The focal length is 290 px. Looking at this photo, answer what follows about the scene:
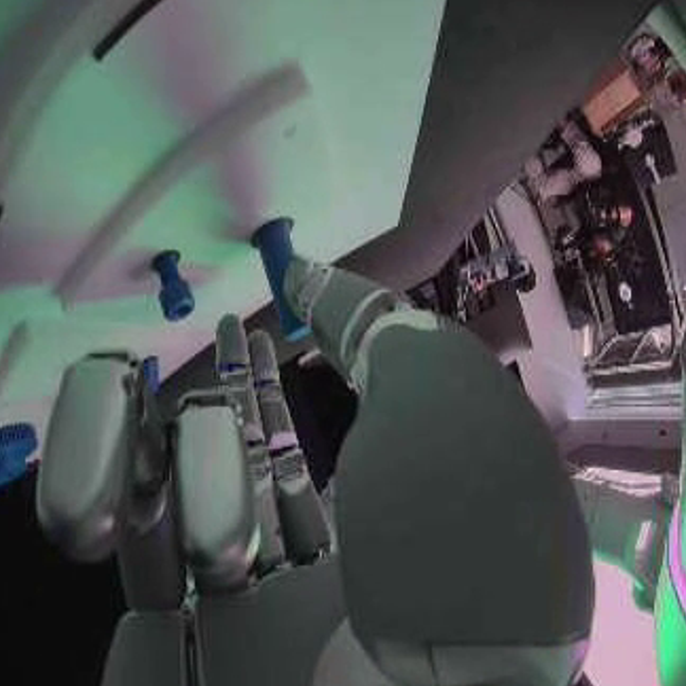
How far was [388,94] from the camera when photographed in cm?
9.6

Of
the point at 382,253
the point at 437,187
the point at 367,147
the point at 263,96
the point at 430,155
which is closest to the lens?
the point at 263,96

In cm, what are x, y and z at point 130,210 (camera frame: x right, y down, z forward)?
(-6.4, -3.5, 7.1)

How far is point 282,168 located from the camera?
103 mm

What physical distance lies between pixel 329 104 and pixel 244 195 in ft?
0.134

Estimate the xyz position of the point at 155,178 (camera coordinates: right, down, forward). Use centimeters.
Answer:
(-5.4, -4.0, 6.9)

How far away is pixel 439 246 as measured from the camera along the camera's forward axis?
1.281 feet

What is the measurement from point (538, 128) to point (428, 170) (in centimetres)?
10.2

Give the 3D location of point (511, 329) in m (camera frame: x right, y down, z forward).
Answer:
(0.879, -0.080, 1.354)

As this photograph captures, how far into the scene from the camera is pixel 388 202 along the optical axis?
18.4 cm

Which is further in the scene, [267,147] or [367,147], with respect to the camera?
[367,147]

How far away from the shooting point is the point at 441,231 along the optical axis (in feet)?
1.075

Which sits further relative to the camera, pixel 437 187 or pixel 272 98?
pixel 437 187

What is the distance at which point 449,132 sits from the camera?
0.143m

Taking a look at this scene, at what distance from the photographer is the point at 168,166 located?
0.227 ft

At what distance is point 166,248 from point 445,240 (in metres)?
0.355

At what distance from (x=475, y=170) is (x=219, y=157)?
0.665 feet

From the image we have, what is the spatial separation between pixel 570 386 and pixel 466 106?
11.659 ft

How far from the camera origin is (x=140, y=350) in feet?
0.497

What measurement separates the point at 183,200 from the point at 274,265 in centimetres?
4.6

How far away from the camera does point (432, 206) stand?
23.9 centimetres

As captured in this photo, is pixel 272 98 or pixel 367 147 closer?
pixel 272 98

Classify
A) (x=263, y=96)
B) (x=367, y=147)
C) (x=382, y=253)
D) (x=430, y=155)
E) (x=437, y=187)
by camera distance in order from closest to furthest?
1. (x=263, y=96)
2. (x=367, y=147)
3. (x=430, y=155)
4. (x=437, y=187)
5. (x=382, y=253)
